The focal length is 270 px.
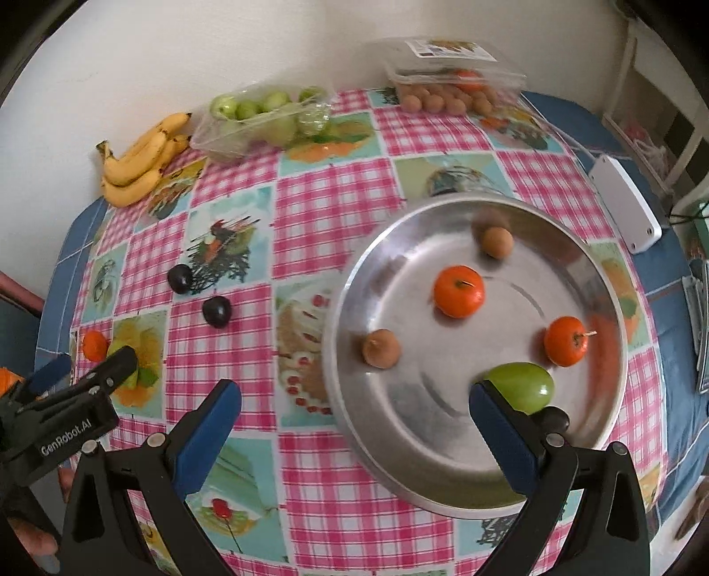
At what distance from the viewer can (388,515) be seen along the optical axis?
0.150 m

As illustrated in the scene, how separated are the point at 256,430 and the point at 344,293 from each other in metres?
0.127

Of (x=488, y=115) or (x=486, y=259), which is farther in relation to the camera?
(x=488, y=115)

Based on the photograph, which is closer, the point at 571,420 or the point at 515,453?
the point at 515,453

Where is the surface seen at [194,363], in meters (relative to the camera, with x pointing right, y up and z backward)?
(-0.145, -0.054, -0.216)

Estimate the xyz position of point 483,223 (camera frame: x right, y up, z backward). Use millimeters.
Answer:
(108, 67, -199)

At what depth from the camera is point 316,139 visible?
29.2 centimetres

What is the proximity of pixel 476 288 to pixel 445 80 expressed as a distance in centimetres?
24.2

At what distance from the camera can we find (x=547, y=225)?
176mm

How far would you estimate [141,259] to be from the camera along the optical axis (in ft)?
0.908

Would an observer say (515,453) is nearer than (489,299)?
Yes

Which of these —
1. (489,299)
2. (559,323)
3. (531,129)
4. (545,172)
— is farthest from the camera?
(531,129)

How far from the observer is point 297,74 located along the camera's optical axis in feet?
0.980

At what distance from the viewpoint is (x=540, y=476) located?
0.167 feet

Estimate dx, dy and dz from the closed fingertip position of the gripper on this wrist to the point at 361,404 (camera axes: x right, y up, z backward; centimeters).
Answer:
(0.4, -2.8, -3.9)

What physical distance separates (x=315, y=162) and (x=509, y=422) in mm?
294

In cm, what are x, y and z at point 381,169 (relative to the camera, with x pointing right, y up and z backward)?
(2.9, 13.7, -25.3)

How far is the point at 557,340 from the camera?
0.151 metres

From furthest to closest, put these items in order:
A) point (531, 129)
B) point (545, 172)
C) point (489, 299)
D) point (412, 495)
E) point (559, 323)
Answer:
point (531, 129) → point (545, 172) → point (489, 299) → point (559, 323) → point (412, 495)

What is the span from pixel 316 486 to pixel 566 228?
0.931ft

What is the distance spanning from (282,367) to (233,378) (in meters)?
0.046

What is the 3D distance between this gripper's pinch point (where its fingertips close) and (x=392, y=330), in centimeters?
7.5

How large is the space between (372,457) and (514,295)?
0.531 ft

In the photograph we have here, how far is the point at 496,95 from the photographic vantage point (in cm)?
24.9

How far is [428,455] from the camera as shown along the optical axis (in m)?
0.161

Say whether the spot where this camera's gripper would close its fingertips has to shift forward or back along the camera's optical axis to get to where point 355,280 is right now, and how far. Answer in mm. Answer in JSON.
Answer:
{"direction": "forward", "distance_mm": 56}

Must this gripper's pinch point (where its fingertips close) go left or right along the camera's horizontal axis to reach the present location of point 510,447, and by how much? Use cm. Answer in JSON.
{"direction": "right", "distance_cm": 5.0}
